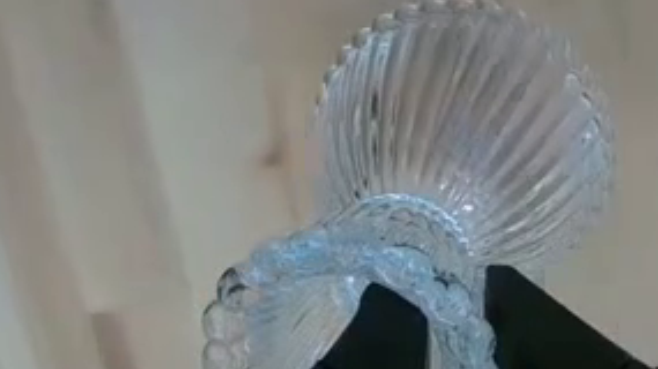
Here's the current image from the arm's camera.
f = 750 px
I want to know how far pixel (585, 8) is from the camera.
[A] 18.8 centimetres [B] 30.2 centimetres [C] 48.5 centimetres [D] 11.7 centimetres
[A] 18.8 centimetres
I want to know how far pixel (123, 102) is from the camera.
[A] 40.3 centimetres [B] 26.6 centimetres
[B] 26.6 centimetres
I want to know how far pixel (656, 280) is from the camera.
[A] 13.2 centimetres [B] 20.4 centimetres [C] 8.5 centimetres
[B] 20.4 centimetres
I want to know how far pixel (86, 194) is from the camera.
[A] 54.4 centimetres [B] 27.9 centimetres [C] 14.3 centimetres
[B] 27.9 centimetres
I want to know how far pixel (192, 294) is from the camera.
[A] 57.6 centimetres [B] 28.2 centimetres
[B] 28.2 centimetres
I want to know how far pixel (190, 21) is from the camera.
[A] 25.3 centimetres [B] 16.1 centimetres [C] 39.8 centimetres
[A] 25.3 centimetres
